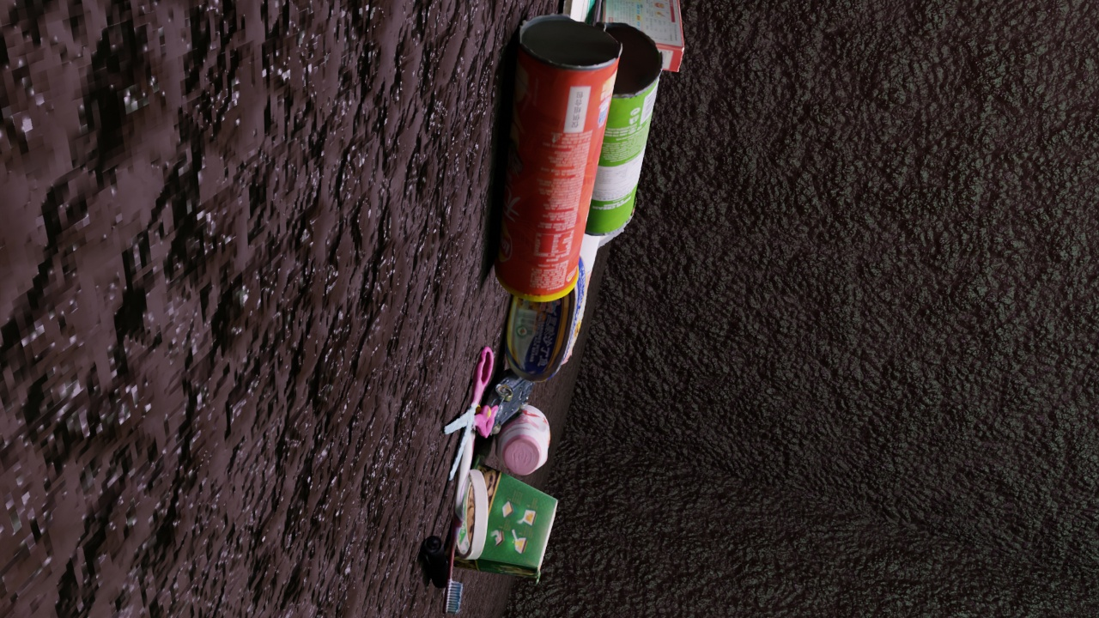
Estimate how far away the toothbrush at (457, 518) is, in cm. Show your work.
Edges: (466, 427), (450, 614)
Actual span parallel to the image plane ≈ 17.7 cm
Span in the image = √((466 − 450)² + (614 − 427)²) = 188 px
Focal length ≈ 790 px
Depth = focal length × actual span ÷ span in the image = 790 × 17.7 ÷ 188 = 74.4 cm
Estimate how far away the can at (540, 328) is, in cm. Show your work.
Edges: (582, 259), (518, 376)
Actual span parallel to the image plane ≈ 14.2 cm
Span in the image = √((582 − 518)² + (376 − 259)²) = 133 px
Depth = focal length × actual span ÷ span in the image = 790 × 14.2 ÷ 133 = 84.3 cm
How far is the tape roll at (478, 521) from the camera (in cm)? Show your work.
Edges: (480, 471), (469, 560)
Actual span parallel to the image plane ≈ 8.8 cm
Span in the image = √((480 − 469)² + (560 − 471)²) = 90 px
Depth = focal length × actual span ÷ span in the image = 790 × 8.8 ÷ 90 = 77.2 cm
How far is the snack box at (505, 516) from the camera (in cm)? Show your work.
Edges: (509, 475), (489, 572)
Actual span parallel to the image plane ≈ 11.4 cm
Span in the image = √((509 − 489)² + (572 − 475)²) = 99 px
Depth = focal length × actual span ÷ span in the image = 790 × 11.4 ÷ 99 = 91.0 cm
